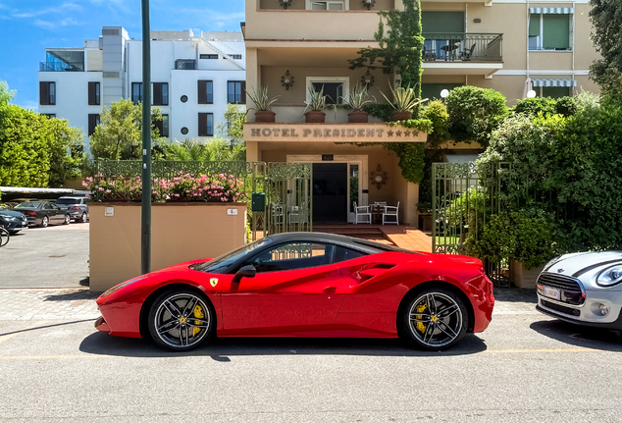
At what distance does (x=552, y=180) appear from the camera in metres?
9.09

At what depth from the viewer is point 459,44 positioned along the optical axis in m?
20.9

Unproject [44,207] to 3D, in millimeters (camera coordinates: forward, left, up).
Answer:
(28548, 15058, 222)

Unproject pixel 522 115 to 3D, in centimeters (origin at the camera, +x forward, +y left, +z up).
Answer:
(963, -403, 183)

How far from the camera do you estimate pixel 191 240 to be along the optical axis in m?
9.37

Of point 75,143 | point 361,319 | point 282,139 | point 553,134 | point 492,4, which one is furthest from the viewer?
point 75,143

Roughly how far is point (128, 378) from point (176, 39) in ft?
179

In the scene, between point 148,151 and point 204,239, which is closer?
point 148,151

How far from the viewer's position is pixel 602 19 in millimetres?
13161

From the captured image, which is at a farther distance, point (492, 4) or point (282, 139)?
point (492, 4)

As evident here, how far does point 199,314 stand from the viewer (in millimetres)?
5401

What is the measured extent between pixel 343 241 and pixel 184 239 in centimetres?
453

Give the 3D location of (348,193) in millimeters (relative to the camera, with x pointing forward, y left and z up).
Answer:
(19141, -1433, 669)

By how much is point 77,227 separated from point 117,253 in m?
21.7

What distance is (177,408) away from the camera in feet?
12.7

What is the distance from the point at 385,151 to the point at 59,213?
68.3 feet

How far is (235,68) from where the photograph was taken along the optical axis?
4795 centimetres

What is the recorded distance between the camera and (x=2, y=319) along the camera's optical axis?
7151 mm

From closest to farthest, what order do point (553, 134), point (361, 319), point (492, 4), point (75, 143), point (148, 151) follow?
point (361, 319) → point (148, 151) → point (553, 134) → point (492, 4) → point (75, 143)

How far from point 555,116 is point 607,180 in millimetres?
1474

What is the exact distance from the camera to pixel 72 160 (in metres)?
40.0

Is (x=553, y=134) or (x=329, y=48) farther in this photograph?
(x=329, y=48)

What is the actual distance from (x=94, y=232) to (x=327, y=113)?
9750 mm
